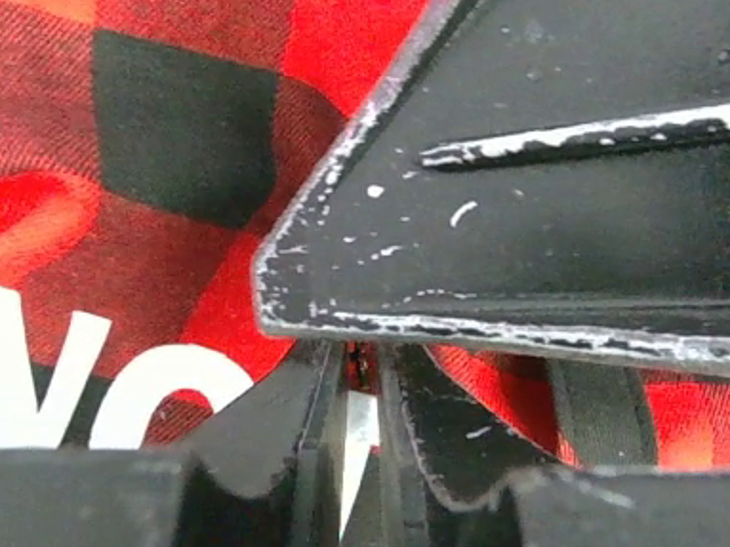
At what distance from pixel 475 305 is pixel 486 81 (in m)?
0.028

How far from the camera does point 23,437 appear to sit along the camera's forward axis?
0.135 m

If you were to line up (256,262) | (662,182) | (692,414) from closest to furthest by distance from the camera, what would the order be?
(662,182)
(256,262)
(692,414)

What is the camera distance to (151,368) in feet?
0.502

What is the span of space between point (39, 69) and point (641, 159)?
3.90 inches

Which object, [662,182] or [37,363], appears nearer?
[662,182]

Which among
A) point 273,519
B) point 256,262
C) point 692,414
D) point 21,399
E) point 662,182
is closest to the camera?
point 273,519

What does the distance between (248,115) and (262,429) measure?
0.276 feet

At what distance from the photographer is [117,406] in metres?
0.150

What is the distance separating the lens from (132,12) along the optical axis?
137 millimetres

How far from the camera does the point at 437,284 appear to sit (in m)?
0.096

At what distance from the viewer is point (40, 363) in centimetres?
13.5

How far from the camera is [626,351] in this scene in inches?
3.02

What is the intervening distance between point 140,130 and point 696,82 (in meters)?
0.099

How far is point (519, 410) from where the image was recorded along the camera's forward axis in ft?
0.537

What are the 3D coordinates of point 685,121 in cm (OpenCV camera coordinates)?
(3.2, -1.5, 7.3)

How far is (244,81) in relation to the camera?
0.492ft

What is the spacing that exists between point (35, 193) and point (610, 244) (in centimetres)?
9.2

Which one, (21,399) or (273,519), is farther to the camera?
(21,399)

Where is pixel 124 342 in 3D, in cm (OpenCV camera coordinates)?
(-4.9, 1.4, 15.1)

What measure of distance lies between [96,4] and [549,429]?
125 mm

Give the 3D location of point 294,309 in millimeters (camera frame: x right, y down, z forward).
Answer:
(-10, 5, 107)
